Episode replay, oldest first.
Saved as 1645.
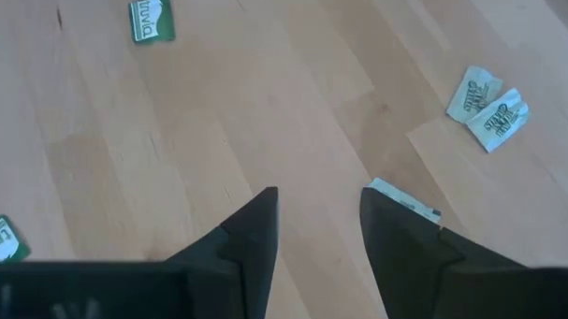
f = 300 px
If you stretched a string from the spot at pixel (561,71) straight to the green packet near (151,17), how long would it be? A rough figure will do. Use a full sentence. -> The vector from the spot at pixel (561,71) to the green packet near (151,17) has a length of 394 mm.
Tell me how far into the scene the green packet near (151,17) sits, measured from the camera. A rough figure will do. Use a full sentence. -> The distance between the lens and the green packet near (151,17) is 293 mm.
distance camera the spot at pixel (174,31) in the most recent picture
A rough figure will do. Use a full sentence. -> The spot at pixel (174,31) in the most recent picture has a depth from the camera of 293 mm.
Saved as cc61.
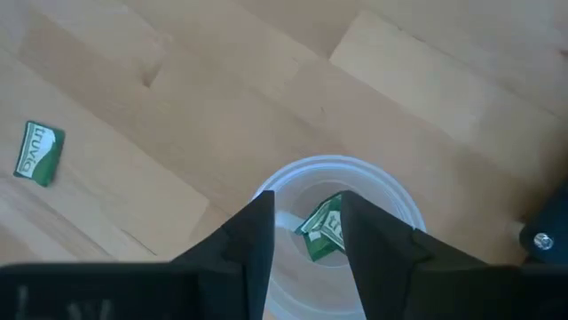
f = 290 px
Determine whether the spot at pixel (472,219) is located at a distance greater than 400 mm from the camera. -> nope
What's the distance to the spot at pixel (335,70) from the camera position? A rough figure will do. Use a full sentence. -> In this image, the depth of the spot at pixel (335,70) is roughly 211 mm.
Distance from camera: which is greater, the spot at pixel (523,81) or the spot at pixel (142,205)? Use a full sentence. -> Comparing the spot at pixel (523,81) with the spot at pixel (142,205), the object at greater depth is the spot at pixel (142,205).
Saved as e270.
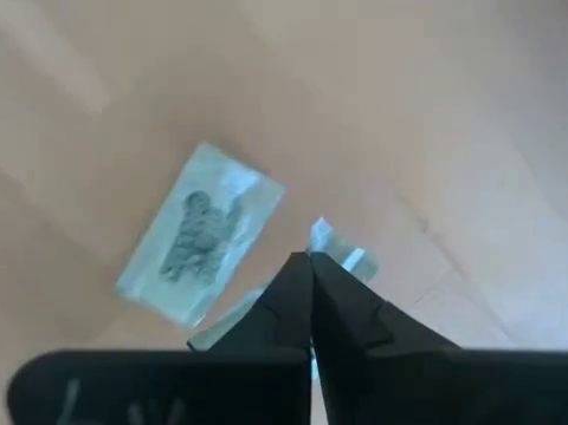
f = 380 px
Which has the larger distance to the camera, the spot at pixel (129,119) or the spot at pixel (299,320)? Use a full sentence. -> Out of the spot at pixel (129,119) and the spot at pixel (299,320), the one further from the camera is the spot at pixel (129,119).
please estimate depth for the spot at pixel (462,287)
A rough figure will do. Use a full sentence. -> The range from the camera to the spot at pixel (462,287) is 160 mm.
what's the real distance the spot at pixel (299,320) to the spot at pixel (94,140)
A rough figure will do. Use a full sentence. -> The distance of the spot at pixel (299,320) from the spot at pixel (94,140) is about 93 mm.
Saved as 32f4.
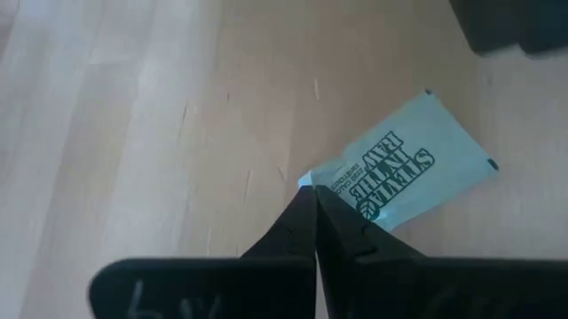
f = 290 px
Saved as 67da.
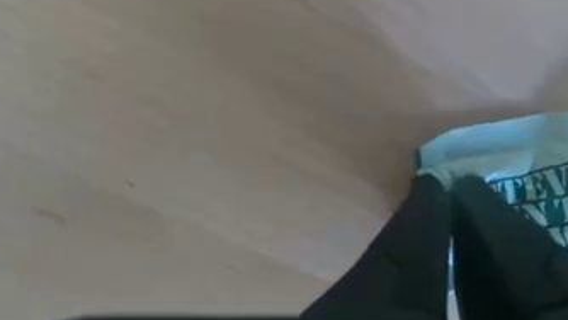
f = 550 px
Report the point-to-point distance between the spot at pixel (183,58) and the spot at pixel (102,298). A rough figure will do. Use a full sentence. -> Going straight from the spot at pixel (183,58) to the spot at pixel (102,298) covers 45 mm.
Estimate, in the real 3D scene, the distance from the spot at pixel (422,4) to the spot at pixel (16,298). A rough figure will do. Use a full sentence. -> The distance from the spot at pixel (422,4) to the spot at pixel (16,298) is 85 mm.
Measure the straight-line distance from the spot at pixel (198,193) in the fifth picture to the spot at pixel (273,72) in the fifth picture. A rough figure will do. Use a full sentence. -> From the spot at pixel (198,193) in the fifth picture to the spot at pixel (273,72) in the fifth picture it is 24 mm.
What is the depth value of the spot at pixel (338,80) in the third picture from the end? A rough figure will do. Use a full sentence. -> The spot at pixel (338,80) in the third picture from the end has a depth from the camera of 135 mm.
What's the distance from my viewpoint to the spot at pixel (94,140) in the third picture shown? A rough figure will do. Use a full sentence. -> The spot at pixel (94,140) in the third picture shown lies at roughly 121 mm from the camera.
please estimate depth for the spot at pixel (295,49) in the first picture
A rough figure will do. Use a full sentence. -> The spot at pixel (295,49) in the first picture lies at roughly 289 mm from the camera.
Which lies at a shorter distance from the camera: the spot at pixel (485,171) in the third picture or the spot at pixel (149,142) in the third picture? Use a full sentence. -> Of the spot at pixel (485,171) in the third picture and the spot at pixel (149,142) in the third picture, the camera is closer to the spot at pixel (149,142) in the third picture.
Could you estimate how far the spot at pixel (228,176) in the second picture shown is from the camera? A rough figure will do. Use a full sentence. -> Along the camera's viewing axis, the spot at pixel (228,176) in the second picture shown is 230 mm out.
